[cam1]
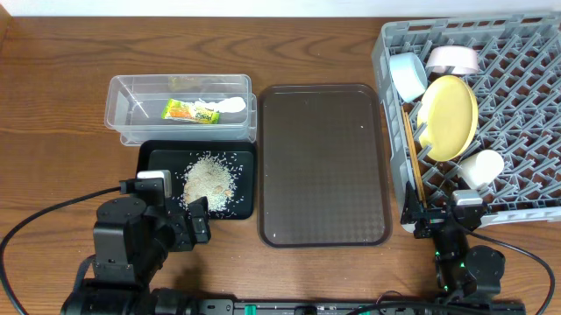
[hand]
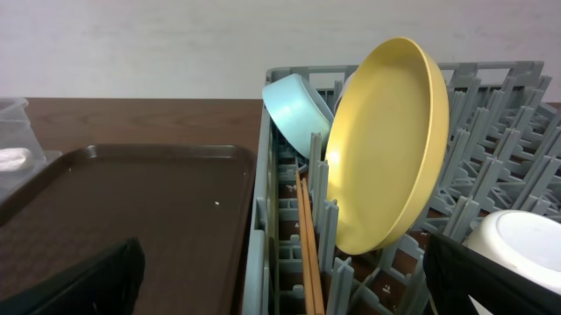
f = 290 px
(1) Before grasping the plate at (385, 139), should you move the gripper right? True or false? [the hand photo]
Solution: true
